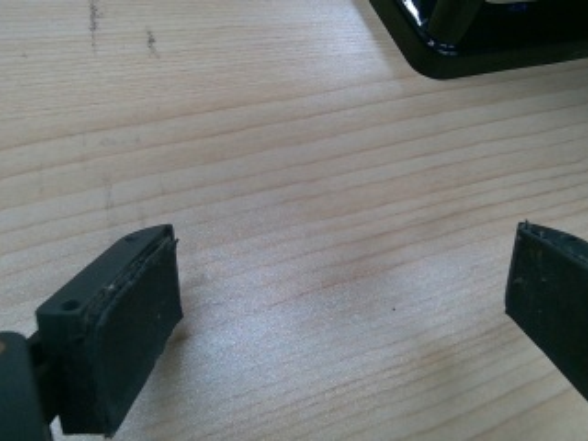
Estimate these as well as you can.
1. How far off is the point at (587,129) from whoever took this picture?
165mm
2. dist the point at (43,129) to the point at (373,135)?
116mm
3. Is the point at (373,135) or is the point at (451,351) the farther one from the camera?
the point at (373,135)
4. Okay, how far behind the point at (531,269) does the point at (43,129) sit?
52mm
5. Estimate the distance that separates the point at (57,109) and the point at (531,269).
152mm
